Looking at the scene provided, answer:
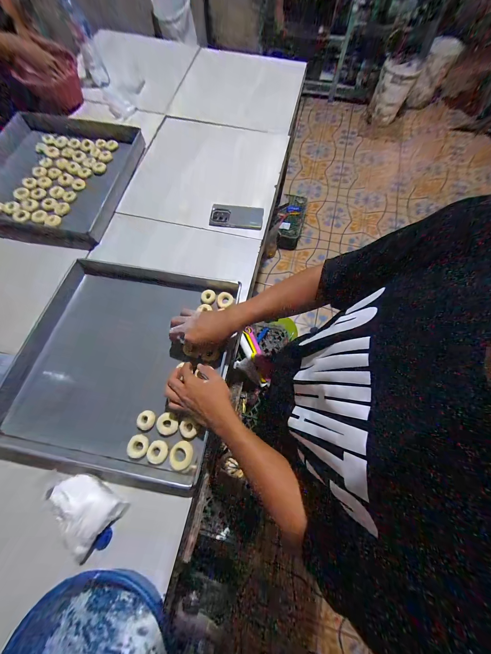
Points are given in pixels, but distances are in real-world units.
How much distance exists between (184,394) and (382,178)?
2681 mm

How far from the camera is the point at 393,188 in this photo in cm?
204.3

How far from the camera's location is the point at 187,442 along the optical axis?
468 millimetres

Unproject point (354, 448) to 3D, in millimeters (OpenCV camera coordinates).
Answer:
(112, 126, 220)

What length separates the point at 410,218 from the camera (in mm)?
1923

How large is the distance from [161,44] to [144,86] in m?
0.163

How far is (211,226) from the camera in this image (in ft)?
2.196

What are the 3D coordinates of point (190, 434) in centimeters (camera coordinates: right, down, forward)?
(-12.2, 23.8, 47.0)

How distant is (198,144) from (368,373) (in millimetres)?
1247

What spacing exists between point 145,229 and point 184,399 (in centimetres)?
54.0

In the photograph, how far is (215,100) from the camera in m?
0.899

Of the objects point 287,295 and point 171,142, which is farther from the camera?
point 171,142

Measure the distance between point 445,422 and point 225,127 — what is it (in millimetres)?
1183

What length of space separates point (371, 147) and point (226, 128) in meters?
1.971

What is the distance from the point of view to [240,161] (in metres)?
1.097

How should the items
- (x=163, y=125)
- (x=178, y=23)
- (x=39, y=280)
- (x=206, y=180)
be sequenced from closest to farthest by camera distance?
(x=39, y=280)
(x=163, y=125)
(x=206, y=180)
(x=178, y=23)

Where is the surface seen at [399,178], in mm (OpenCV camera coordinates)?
(1481, -1424, 2043)

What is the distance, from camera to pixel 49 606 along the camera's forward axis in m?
0.367

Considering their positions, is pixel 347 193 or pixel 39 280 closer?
pixel 39 280

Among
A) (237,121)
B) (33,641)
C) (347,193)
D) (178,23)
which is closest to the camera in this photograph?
(33,641)

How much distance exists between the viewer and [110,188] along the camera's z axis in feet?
2.458

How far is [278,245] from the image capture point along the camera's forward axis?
5.625 feet

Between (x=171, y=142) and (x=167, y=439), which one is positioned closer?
(x=167, y=439)
